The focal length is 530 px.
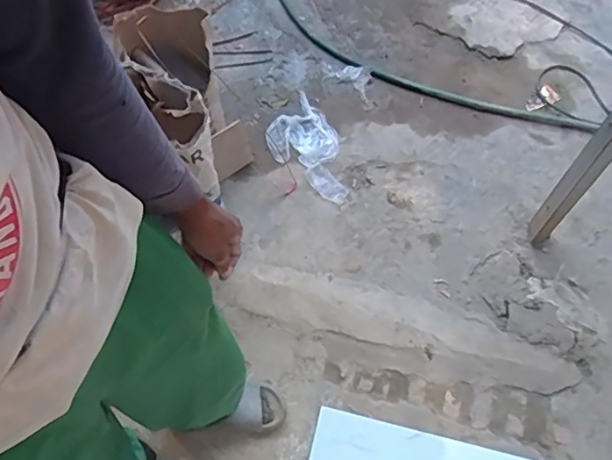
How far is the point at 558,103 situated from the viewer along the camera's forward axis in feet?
5.991

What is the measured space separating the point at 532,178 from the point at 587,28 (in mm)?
792

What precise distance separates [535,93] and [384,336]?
1.040 metres

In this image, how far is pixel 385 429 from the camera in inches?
52.68

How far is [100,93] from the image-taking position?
1.482 feet

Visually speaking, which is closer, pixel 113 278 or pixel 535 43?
pixel 113 278

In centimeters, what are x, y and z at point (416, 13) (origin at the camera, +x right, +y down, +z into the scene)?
(41.3, -81.2, 200.2)

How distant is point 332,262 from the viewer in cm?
154.2

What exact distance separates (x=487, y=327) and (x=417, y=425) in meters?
0.333

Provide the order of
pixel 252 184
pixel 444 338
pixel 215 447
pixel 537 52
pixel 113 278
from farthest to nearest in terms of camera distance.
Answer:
1. pixel 537 52
2. pixel 252 184
3. pixel 444 338
4. pixel 215 447
5. pixel 113 278

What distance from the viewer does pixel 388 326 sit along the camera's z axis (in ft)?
4.784

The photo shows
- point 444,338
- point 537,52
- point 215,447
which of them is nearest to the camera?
point 215,447

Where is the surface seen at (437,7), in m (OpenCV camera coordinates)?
(0.494, -0.837, 2.009)

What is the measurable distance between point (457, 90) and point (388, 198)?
0.559 m

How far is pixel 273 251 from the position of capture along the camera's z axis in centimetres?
153.9

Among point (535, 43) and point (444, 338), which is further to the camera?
point (535, 43)

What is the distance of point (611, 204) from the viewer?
5.604 feet

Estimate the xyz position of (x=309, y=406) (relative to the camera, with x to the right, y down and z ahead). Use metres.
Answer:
(0.010, 0.450, 1.364)

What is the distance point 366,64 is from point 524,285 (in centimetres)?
91.7

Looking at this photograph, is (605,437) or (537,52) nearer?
(605,437)

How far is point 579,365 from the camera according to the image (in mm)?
1434

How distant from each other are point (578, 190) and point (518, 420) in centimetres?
61.0

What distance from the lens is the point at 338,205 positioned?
1627 mm
